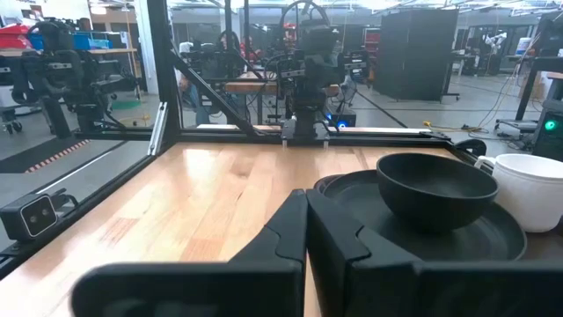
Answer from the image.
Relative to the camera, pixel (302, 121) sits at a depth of 30 in.
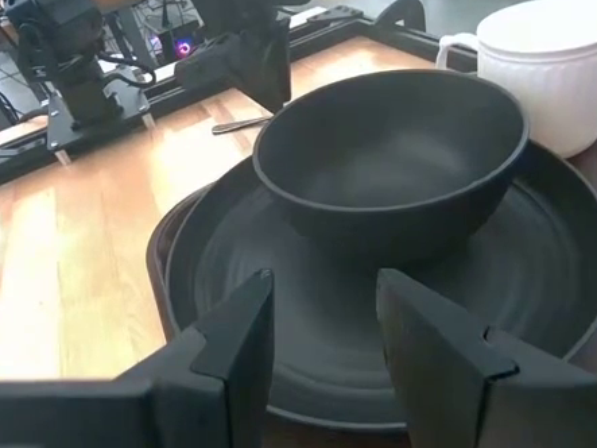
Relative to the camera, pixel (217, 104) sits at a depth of 21 in.
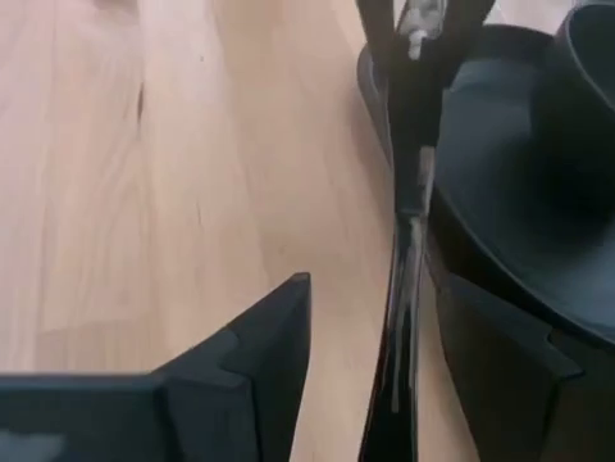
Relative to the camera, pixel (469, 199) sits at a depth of 10 in.
